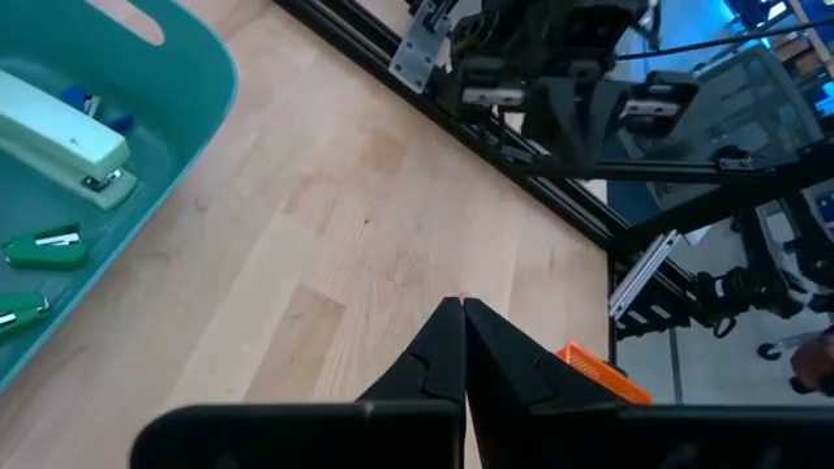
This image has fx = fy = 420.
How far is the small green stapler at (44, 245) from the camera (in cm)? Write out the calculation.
Physical size ≈ 2.6 cm
Opposite edges: (41, 230), (50, 270)
Apparent size = √((50 - 41)² + (270 - 230)²) = 41 px
Distance = focal length · physical size / apparent size = 420 · 2.6 / 41 = 26.6 cm
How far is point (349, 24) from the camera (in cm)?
52.7
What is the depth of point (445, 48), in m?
0.60
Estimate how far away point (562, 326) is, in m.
0.54
